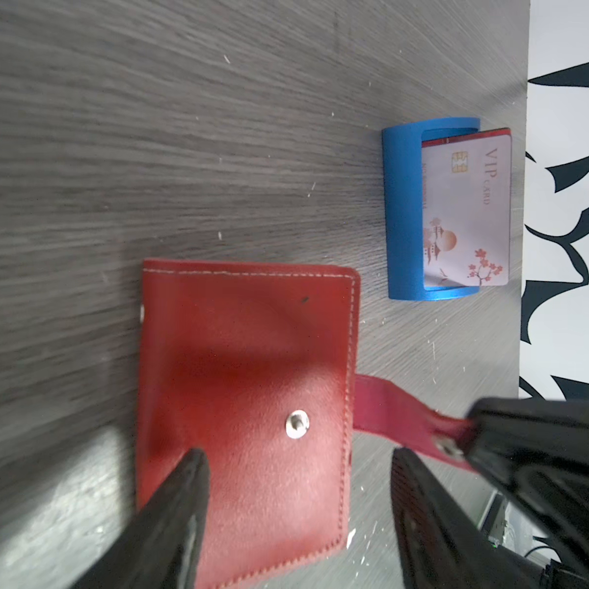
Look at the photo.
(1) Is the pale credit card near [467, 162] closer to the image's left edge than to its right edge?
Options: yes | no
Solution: no
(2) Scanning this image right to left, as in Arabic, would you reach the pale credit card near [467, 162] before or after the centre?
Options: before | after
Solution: before
